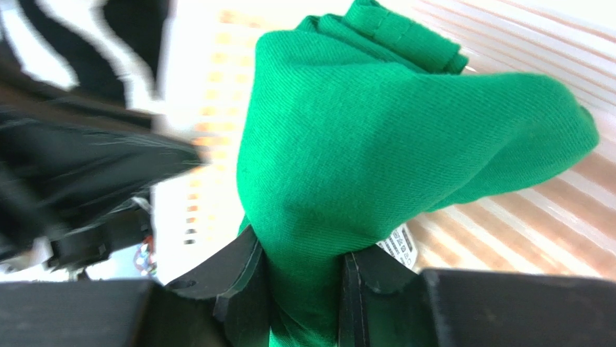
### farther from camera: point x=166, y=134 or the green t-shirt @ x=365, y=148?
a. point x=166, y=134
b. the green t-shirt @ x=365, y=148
a

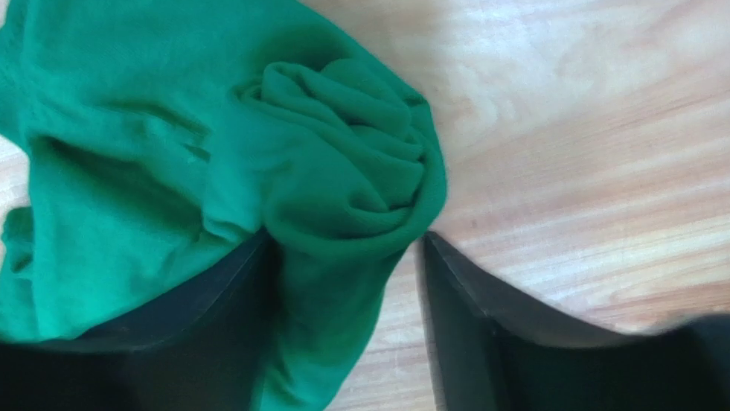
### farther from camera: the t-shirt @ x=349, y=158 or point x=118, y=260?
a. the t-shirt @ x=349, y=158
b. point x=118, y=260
b

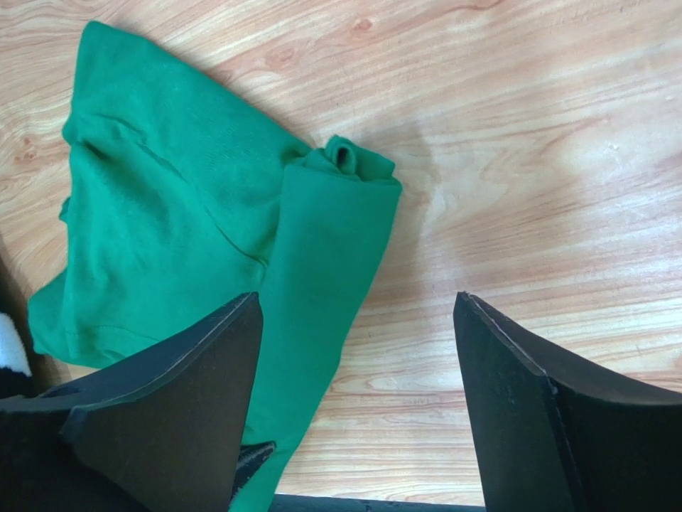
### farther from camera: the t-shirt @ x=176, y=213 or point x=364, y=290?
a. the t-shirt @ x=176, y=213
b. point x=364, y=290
a

